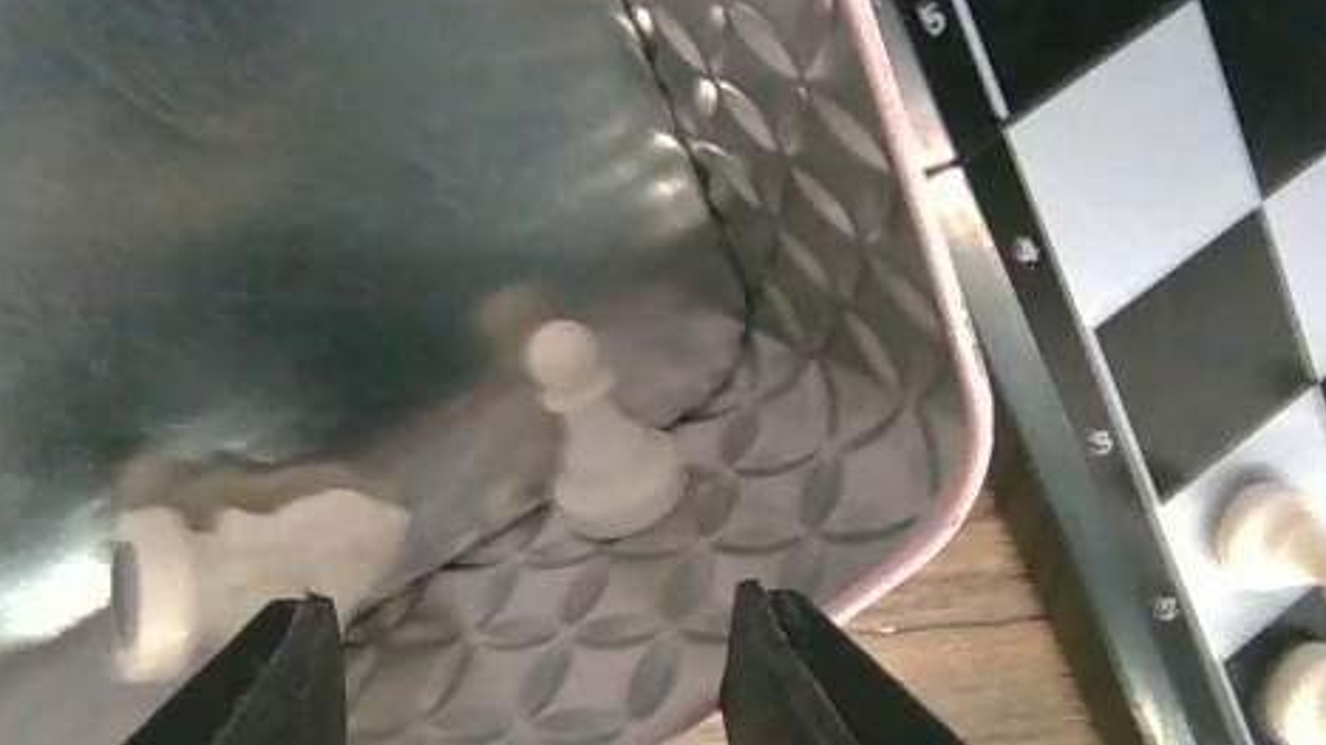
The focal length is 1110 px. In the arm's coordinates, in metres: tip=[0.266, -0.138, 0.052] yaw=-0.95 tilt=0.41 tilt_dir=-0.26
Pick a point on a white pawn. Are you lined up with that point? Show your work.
White pawn: pixel (621, 480)
Going straight down, the gripper lands at: (422, 483)
Offset right in the image ~ 0.021 m
Offset up in the image ~ 0.002 m
Image right, in the arm's axes = (cos(yaw), sin(yaw)) = (cos(-0.95), sin(-0.95)) = (0.582, -0.813)
Image up, in the arm's axes = (-sin(yaw), cos(yaw)) = (0.813, 0.582)
Move = offset right * image right + offset up * image up = 0.021 * (0.582, -0.813) + 0.002 * (0.813, 0.582) = (0.014, -0.016) m
Target = tip + move = (0.266, -0.138) + (0.014, -0.016) = (0.280, -0.154) m
Length of the move = sqrt(0.014**2 + (-0.016)**2) = 0.021 m
Lined up (within 0.02 m)? 0.021 >= 0.02, so no
